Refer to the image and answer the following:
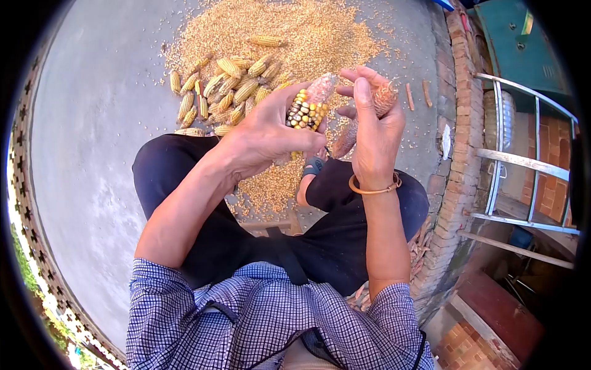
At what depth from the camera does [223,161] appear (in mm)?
178

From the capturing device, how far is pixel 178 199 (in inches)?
7.56

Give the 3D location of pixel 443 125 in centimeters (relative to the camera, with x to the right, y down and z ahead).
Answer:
(81.1, -31.5, 77.9)

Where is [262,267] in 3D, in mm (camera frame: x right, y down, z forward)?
(-63, 160, 331)

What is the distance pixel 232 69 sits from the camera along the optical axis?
509mm

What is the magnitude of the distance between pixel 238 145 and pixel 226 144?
0.014 metres

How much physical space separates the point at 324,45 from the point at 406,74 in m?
0.432

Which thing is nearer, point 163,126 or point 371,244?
point 371,244

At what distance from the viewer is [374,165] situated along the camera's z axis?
0.621 feet

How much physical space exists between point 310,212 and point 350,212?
0.411 metres

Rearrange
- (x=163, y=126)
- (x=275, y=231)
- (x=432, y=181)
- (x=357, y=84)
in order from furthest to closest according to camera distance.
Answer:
(x=432, y=181) > (x=163, y=126) > (x=275, y=231) > (x=357, y=84)

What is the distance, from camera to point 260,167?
0.208 m

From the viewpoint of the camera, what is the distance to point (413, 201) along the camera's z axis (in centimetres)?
28.9

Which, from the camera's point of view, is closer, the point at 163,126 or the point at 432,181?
the point at 163,126

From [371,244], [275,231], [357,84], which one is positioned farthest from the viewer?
[275,231]

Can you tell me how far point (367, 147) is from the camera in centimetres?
18.6

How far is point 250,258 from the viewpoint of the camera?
358mm

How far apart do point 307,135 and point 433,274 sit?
1.342 metres

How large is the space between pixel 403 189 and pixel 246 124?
27.9 cm

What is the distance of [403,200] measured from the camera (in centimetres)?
29.4

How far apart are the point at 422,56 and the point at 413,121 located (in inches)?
15.14

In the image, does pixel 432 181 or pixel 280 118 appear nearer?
pixel 280 118

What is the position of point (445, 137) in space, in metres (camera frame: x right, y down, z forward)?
(0.829, -0.254, 0.787)
